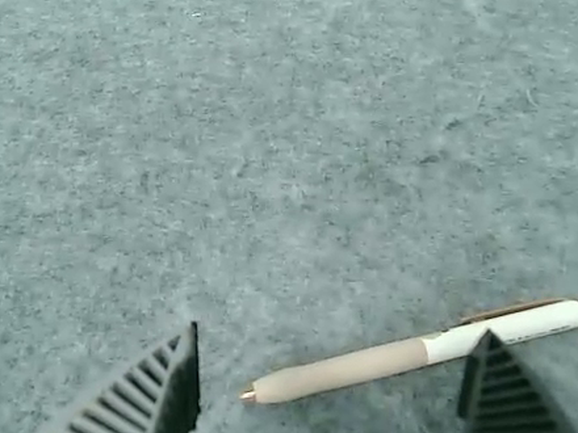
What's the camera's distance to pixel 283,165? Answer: 30 cm
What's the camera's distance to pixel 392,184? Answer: 30 cm
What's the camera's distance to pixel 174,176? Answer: 30 cm
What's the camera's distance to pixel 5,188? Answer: 29 cm
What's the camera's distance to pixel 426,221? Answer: 28 cm
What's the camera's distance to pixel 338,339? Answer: 25 cm
